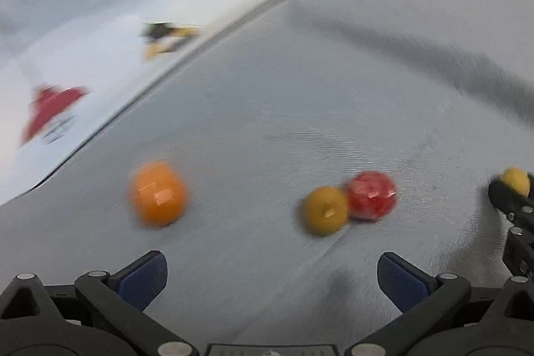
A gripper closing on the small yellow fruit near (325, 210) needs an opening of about 2.7 cm.
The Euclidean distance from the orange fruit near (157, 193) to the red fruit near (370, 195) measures 12.1 cm.
